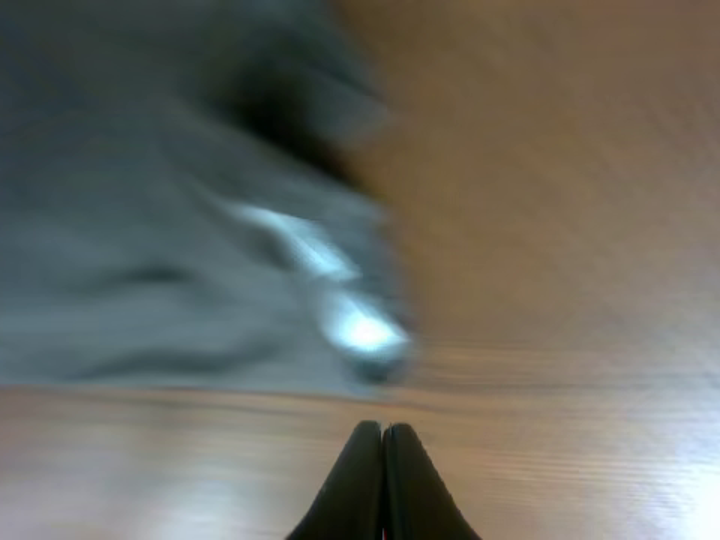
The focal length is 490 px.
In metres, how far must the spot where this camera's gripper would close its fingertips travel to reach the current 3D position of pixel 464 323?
0.11

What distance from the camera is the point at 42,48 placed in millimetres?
250

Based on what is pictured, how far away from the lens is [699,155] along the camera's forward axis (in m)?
0.16

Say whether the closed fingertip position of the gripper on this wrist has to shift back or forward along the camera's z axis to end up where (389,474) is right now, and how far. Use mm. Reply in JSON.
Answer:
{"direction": "back", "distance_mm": 24}

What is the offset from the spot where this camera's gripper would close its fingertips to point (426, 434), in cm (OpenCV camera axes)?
(2.5, 3.8, 11.9)

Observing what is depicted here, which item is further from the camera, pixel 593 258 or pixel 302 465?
pixel 302 465

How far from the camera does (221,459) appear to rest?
254 millimetres

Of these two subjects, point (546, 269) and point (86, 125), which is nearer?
point (546, 269)

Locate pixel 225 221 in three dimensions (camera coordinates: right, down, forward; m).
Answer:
(-0.062, -0.023, 0.231)

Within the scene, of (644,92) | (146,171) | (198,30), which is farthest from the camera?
(146,171)

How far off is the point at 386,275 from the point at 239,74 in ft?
0.36

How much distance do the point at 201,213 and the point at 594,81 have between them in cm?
17.7

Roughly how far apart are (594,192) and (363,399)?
0.428 feet

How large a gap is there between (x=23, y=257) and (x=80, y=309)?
47 millimetres

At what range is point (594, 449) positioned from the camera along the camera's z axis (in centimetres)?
19.1

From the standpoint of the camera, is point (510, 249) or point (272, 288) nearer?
point (510, 249)

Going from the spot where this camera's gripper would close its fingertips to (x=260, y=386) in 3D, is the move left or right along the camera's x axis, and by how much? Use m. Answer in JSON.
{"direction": "left", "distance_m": 0.052}

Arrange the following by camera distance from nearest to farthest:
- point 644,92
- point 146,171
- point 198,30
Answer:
point 644,92
point 198,30
point 146,171

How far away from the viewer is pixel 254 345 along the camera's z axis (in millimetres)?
236

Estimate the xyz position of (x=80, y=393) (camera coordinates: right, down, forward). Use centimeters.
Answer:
(-15.7, 7.0, 28.0)

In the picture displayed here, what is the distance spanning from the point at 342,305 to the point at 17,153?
199 mm

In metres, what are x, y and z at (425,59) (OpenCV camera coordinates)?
(0.026, -0.083, 0.189)

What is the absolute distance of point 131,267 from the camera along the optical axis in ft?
0.83

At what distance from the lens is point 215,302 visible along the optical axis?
240 millimetres

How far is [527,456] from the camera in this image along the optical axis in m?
0.20

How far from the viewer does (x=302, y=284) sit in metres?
0.22

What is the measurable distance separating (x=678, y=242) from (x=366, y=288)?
0.12 meters
